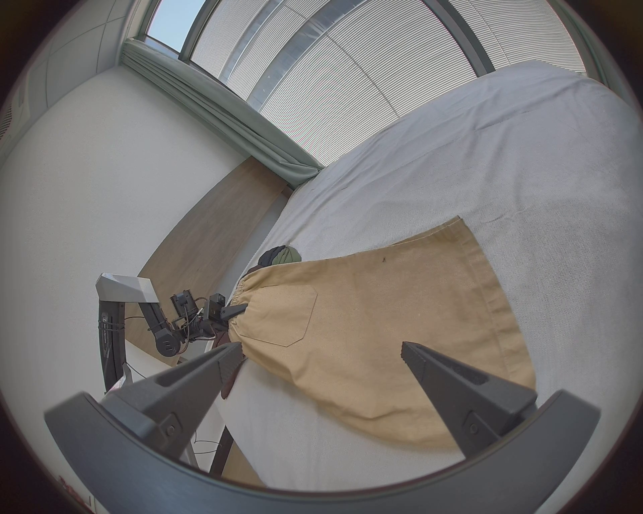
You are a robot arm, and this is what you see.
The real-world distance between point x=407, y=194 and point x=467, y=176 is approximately 13.2 cm.
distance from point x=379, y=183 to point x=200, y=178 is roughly 116.7 cm
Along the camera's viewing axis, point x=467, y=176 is 24.2 cm out.
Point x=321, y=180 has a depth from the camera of 99.4 cm.
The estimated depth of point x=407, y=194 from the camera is 34.7 cm.
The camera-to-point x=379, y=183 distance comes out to 46.4 cm.
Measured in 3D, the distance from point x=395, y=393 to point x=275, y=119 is 151.1 cm.
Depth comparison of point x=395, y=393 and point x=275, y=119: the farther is point x=275, y=119.
